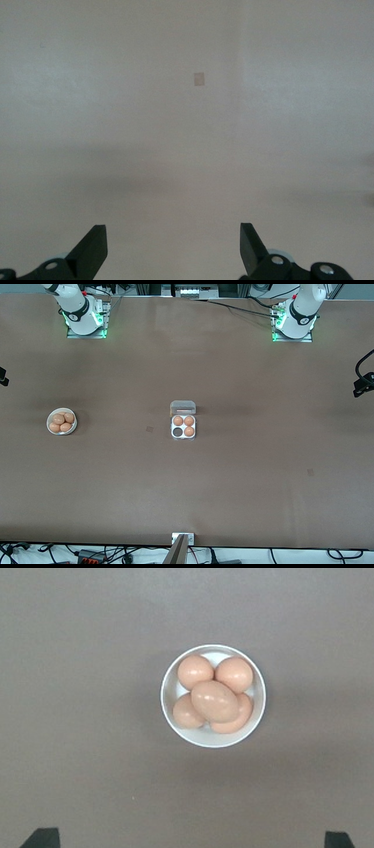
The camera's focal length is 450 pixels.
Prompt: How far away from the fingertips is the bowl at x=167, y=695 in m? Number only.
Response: 0.368

